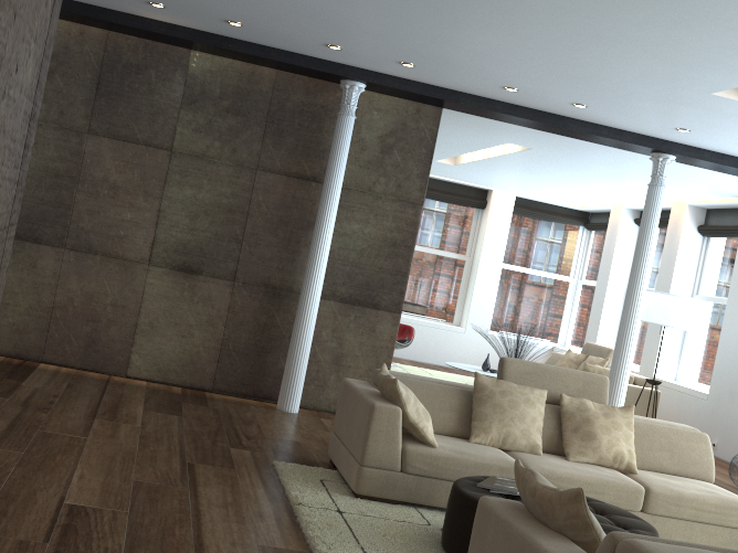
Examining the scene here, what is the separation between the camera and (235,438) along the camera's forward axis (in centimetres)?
682

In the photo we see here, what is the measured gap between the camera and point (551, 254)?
16729mm

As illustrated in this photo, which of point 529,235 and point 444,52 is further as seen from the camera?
point 529,235

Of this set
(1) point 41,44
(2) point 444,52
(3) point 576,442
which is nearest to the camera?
(1) point 41,44

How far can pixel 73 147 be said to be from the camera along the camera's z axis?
823 centimetres

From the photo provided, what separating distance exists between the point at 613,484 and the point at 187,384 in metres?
3.96

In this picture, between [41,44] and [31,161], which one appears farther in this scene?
[31,161]

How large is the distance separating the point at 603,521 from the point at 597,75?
3353 millimetres

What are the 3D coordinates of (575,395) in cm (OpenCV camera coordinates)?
(139, 81, 671)

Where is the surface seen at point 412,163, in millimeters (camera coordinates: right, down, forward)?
(391, -1016, 8831)

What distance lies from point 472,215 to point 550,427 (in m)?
10.1

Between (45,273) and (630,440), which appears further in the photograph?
(45,273)

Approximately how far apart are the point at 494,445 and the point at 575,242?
11.0 metres

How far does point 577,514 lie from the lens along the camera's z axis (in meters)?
3.33

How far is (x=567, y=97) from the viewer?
786cm

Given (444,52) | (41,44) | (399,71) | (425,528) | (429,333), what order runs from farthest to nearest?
(429,333)
(399,71)
(444,52)
(425,528)
(41,44)

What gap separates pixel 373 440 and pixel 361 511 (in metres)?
0.44

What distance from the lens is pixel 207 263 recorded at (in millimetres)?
8507

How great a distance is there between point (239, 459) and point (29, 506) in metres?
1.96

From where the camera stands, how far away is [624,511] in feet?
17.2

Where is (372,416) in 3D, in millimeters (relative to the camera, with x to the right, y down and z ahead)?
(21, 815, 5719)

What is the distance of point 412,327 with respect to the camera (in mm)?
14436

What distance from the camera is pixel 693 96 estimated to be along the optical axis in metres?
7.02
